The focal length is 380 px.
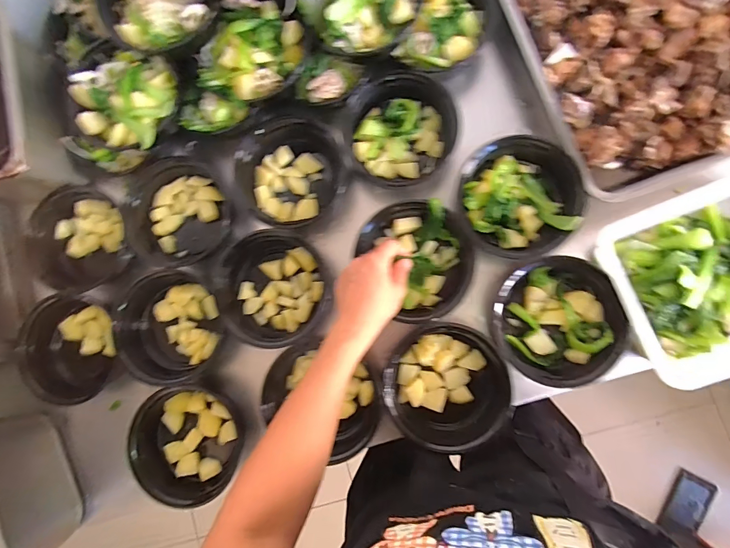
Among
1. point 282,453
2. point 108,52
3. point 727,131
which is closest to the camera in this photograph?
point 282,453

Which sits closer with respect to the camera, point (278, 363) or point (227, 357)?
point (278, 363)

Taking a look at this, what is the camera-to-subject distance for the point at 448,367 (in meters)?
0.532

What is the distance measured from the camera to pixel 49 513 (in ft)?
1.795

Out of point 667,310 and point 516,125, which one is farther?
point 516,125

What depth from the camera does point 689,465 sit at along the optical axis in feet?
4.046

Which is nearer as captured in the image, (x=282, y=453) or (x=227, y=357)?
(x=282, y=453)

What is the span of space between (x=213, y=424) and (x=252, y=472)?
0.282m

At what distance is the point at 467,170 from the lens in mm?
505

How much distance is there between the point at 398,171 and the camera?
0.565 metres

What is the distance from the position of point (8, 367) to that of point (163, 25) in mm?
562

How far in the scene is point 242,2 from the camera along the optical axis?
1.690 feet

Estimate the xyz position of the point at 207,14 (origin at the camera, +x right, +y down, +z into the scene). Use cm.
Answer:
(-19.9, -32.7, 47.5)

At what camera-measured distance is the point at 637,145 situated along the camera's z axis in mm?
511

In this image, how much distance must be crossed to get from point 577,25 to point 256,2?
0.465 m

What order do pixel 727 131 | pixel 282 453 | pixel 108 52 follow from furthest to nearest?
pixel 108 52
pixel 727 131
pixel 282 453

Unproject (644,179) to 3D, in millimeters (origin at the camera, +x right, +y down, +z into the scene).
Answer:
(395, -134, 534)

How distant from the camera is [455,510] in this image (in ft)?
0.910

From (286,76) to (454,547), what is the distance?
1.801ft

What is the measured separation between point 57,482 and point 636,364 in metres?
0.822

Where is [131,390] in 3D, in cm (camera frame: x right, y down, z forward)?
(-38.3, 19.0, 61.9)

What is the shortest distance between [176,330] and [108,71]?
15.30 inches

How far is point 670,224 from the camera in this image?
51.5cm
